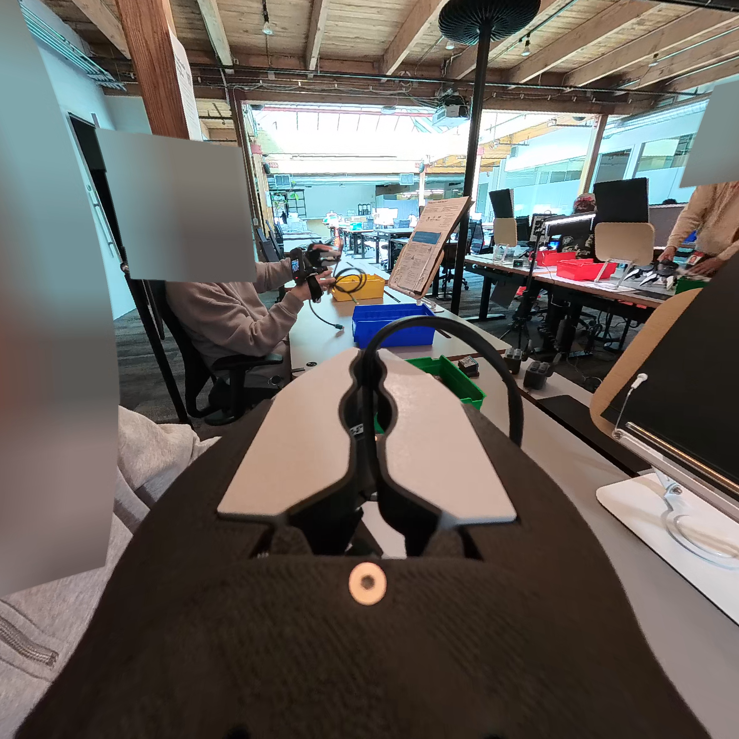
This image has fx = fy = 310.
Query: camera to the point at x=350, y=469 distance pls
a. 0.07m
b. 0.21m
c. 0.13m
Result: a.
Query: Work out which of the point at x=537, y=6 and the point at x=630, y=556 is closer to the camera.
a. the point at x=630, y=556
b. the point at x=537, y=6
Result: a.
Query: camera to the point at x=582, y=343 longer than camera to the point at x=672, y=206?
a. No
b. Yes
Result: b.
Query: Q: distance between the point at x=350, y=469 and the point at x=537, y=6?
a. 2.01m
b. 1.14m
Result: a.
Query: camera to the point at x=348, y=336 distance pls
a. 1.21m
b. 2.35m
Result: a.
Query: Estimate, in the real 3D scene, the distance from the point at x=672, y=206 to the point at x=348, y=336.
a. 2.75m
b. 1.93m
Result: a.
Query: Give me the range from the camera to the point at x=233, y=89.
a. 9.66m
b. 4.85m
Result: b.
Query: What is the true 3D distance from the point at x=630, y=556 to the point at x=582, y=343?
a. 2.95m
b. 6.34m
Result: a.
